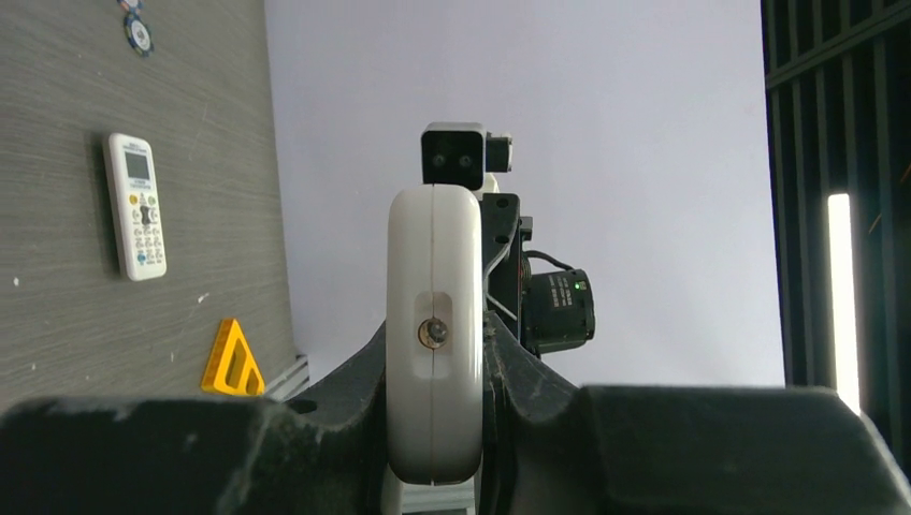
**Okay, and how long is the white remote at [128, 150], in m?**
Roughly 0.131 metres.

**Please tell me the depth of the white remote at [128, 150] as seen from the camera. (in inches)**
Roughly 16.3 inches.

